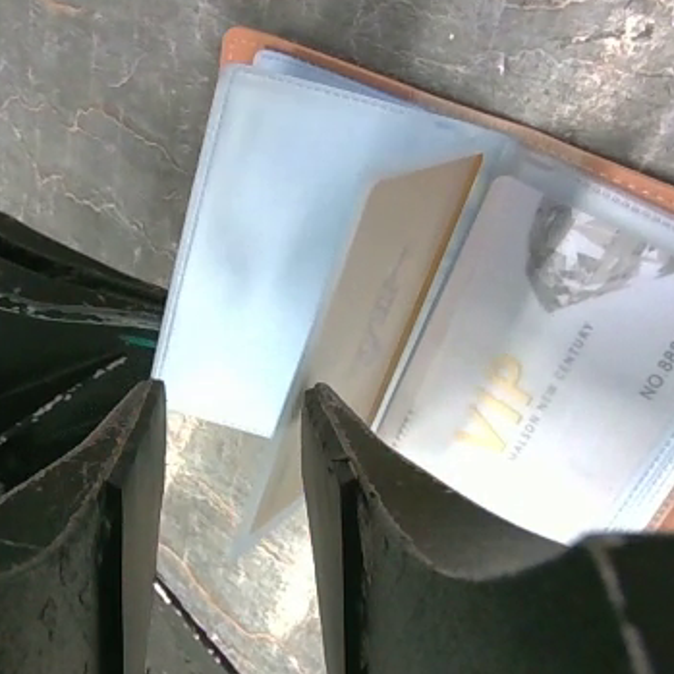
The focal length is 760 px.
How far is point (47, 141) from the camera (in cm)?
29.4
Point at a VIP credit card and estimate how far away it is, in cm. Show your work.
Location: (574, 337)
Edges: (434, 306), (673, 425)
Span in the image = √((673 - 434)² + (425 - 306)²) = 267 px
Actual span ≈ 5.6 cm
Depth = focal length × actual span / span in the image = 760 × 5.6 / 267 = 15.9 cm
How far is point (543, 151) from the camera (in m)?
0.164
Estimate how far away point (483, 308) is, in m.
0.172
